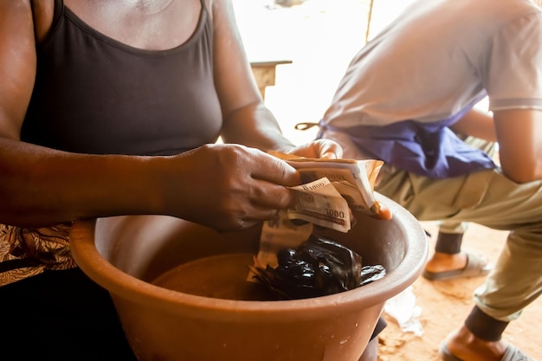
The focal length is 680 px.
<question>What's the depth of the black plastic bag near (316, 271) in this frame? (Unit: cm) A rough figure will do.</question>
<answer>It's about 86 cm away.</answer>
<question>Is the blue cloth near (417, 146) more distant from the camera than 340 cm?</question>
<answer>No</answer>
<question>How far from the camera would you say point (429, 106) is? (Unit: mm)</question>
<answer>Approximately 1515 mm.</answer>
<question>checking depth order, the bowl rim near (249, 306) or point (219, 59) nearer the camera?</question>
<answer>That's the bowl rim near (249, 306).</answer>
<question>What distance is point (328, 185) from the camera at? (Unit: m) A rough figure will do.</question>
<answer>0.84 m, roughly.</answer>
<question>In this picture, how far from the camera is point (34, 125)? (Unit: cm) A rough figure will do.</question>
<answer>Roughly 96 cm from the viewpoint.</answer>
